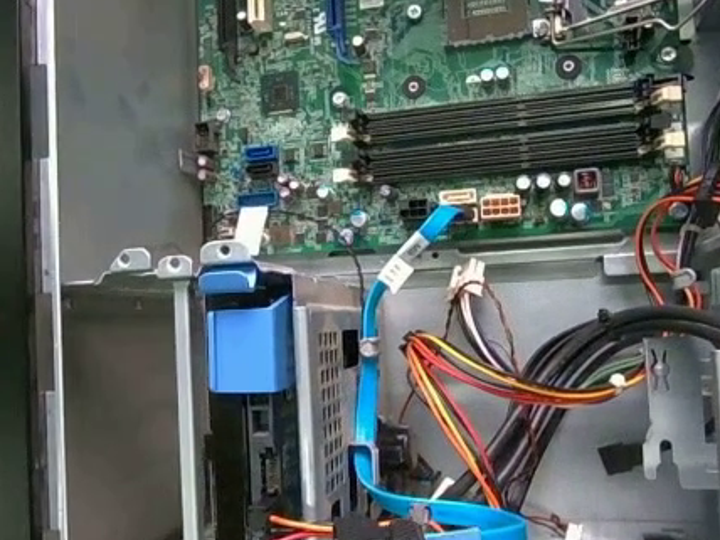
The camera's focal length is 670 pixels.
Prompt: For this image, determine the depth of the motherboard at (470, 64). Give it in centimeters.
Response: 33.5

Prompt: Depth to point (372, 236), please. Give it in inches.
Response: 13.4

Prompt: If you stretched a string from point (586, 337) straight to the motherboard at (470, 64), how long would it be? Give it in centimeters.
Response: 14.7

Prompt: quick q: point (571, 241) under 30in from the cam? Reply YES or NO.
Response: YES.

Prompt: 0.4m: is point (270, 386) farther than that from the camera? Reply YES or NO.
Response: NO.

